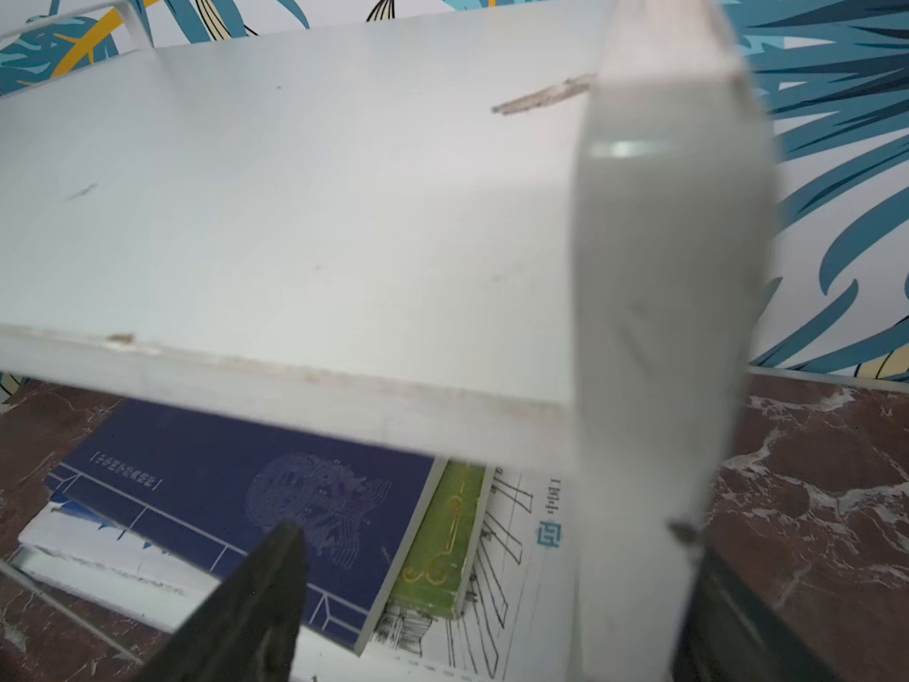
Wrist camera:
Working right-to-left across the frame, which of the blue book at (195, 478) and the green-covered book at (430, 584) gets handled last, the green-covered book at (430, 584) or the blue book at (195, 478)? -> the blue book
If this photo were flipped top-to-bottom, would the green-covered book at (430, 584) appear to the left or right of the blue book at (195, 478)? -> right
